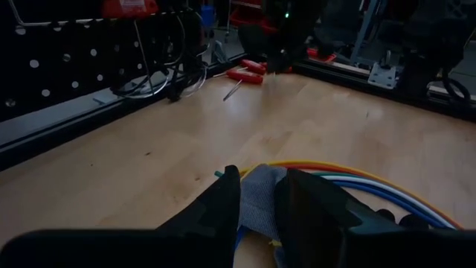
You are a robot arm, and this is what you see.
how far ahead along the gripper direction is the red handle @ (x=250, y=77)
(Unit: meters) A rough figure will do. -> 0.40 m
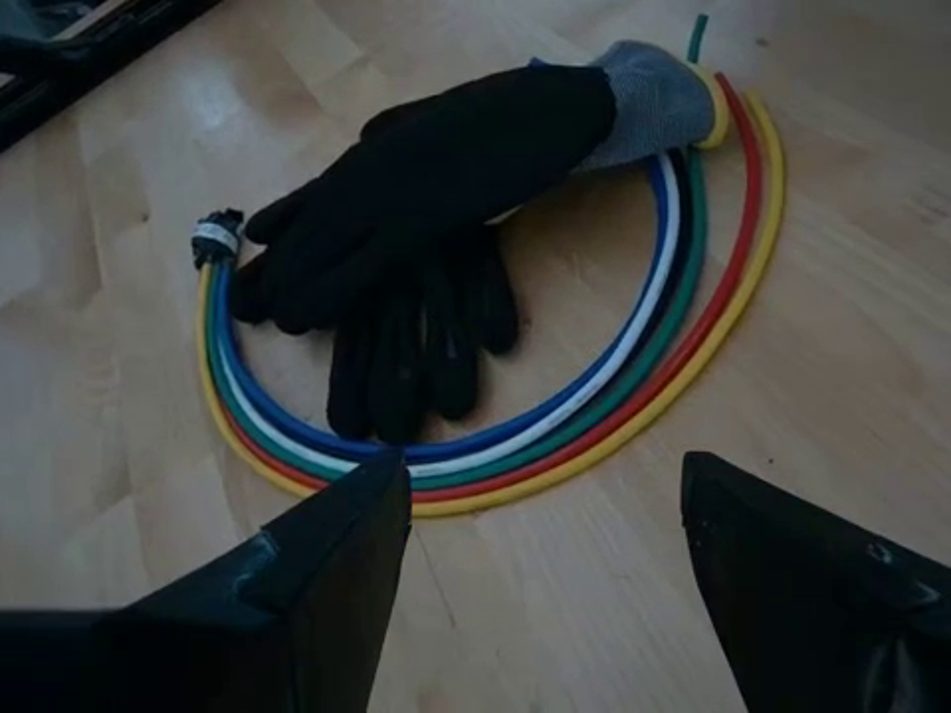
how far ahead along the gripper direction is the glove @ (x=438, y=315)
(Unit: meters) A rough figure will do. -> 0.16 m
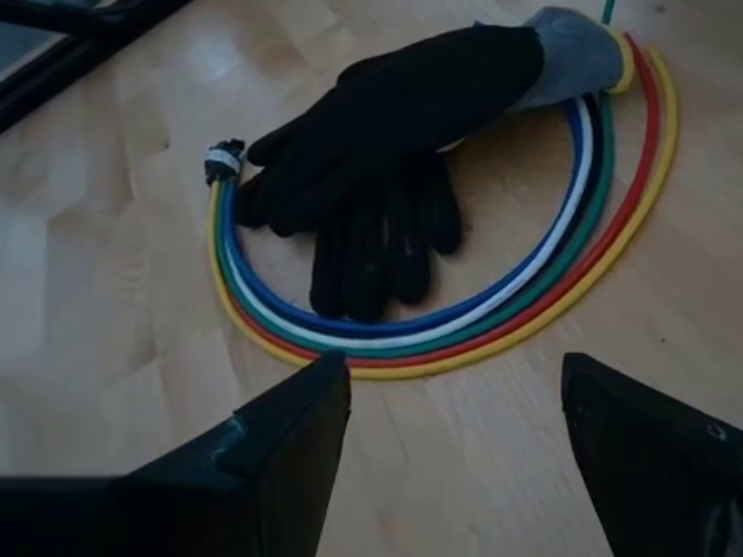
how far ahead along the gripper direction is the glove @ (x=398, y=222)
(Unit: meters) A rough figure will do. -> 0.16 m
